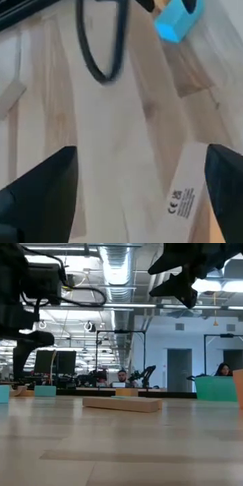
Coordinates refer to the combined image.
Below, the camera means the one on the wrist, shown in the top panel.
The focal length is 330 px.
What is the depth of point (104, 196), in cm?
34.9
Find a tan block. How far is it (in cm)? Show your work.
Pixel: (174, 214)
Endpoints: (164, 204), (195, 213)
Apparent span = √((195 - 164)² + (213 - 204)²) = 32 px
Real span ≈ 2.9 cm
Distance = focal length · real span / apparent span = 330 · 2.9 / 32 = 29.9 cm
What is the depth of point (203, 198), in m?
0.301
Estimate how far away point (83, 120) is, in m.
0.416
